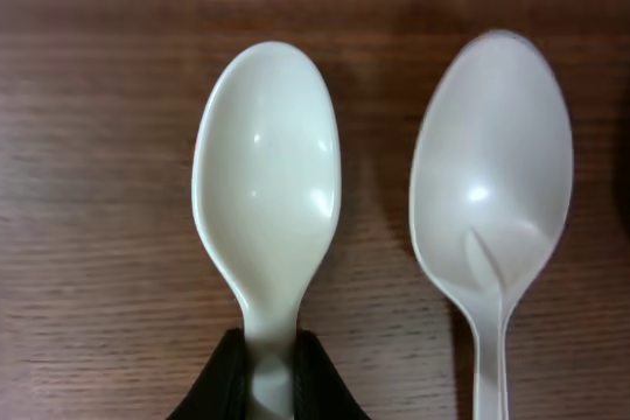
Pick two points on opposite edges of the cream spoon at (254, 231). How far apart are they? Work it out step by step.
Real size ≈ 3.1 cm
Edge pixels: (198, 231), (334, 231)
Size in the image = 334 - 198 = 136 px
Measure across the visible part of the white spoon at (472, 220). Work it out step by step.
Real size ≈ 3.7 cm
Edge pixels: (409, 206), (559, 241)
Size in the image = sqrt((559 - 409)^2 + (241 - 206)^2) = 154 px
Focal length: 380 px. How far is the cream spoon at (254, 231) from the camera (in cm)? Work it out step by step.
Depth = focal length * real size / size in the image = 380 * 3.1 / 136 = 8.7 cm
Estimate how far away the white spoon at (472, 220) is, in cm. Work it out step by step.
Depth = focal length * real size / size in the image = 380 * 3.7 / 154 = 9.1 cm
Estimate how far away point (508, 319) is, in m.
0.095
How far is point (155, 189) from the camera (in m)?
0.094
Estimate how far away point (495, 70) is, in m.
0.075
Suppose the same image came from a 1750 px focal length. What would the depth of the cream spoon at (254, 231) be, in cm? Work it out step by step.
Depth = focal length * real size / size in the image = 1750 * 3.1 / 136 = 39.9 cm
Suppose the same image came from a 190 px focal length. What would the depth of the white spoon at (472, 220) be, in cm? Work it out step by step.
Depth = focal length * real size / size in the image = 190 * 3.7 / 154 = 4.6 cm
